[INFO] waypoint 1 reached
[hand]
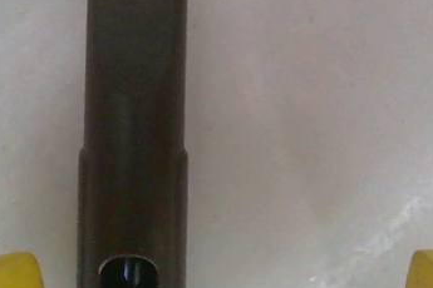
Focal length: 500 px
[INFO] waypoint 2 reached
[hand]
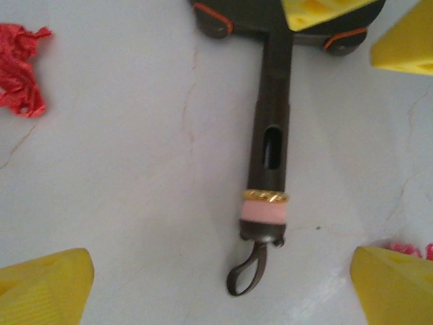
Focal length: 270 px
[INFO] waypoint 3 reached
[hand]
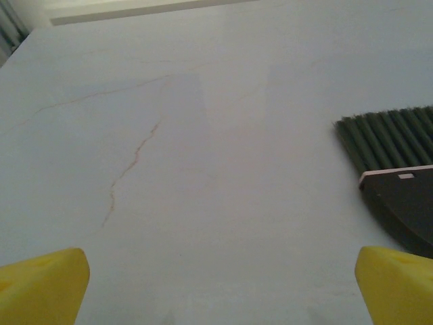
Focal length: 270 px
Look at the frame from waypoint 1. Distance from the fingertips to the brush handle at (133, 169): 3 cm.
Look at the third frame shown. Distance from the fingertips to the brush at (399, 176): 12 cm.
